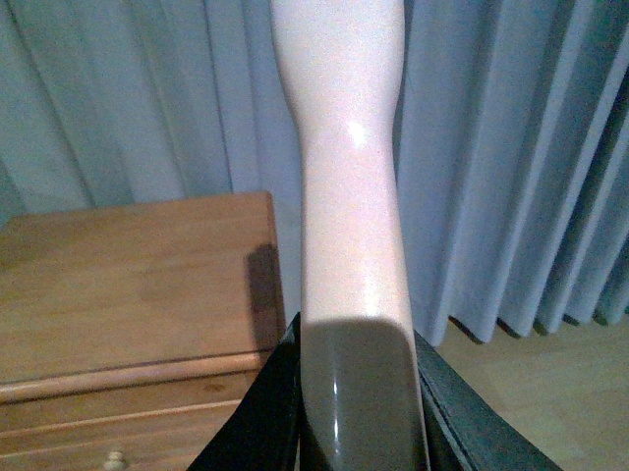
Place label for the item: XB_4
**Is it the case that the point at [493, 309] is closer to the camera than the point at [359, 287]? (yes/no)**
No

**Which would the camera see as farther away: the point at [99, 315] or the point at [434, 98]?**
It's the point at [434, 98].

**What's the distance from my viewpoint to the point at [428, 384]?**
Depth: 0.073 metres.

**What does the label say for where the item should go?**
XB_4

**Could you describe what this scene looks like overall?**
A long, glossy, pale object runs down the middle of the view, with dark gripper-like parts around its lower end. Behind it are a brown wooden piece of furniture on the left, pale blue-grey curtains and a light brown floor.

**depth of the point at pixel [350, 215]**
About 0.085 metres.

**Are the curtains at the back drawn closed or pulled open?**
Drawn closed.

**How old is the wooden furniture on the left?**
Can't tell from the photo.

